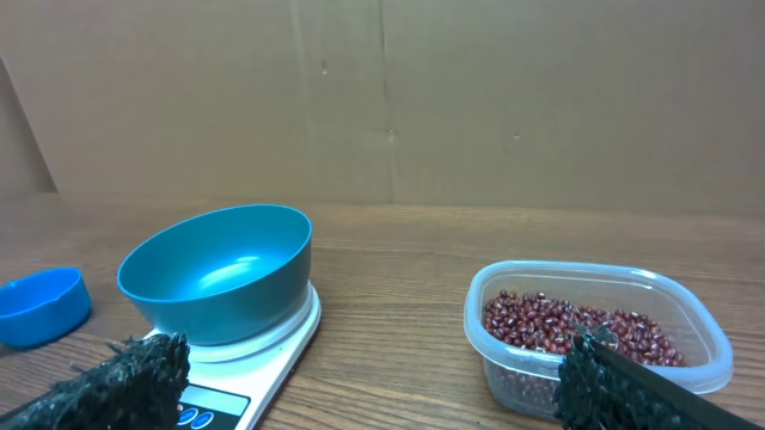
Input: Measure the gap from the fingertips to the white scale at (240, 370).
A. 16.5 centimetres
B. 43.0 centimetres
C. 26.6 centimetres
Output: C
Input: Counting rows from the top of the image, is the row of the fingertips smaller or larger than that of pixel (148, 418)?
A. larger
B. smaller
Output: B
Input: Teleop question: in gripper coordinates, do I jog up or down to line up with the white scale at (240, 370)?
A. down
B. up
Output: A
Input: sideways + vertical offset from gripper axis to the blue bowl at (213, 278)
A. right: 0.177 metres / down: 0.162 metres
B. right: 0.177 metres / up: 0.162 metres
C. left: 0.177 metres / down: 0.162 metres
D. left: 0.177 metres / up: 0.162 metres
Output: C
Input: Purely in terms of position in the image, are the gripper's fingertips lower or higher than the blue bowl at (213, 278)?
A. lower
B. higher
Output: A
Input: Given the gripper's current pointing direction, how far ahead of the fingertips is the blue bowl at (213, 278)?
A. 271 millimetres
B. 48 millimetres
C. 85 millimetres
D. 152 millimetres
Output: A
